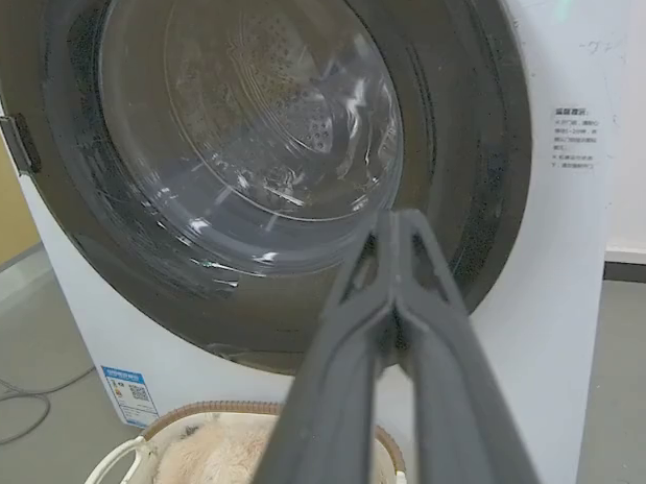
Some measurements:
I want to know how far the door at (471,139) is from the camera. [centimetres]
34.0
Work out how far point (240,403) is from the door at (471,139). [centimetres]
42.3
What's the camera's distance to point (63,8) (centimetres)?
44.6
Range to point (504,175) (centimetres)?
33.7
